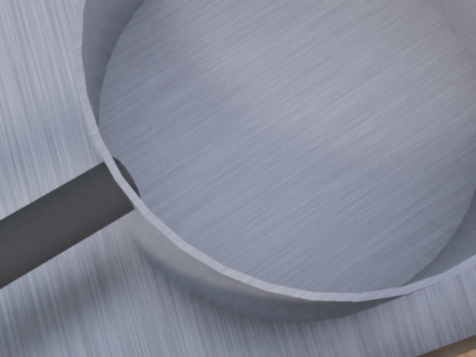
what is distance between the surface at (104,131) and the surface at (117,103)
0.6 in or so.
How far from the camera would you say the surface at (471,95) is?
21.5 in from the camera.
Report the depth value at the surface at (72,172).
20.6 in.
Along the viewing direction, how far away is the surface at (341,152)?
That's 21.0 in.
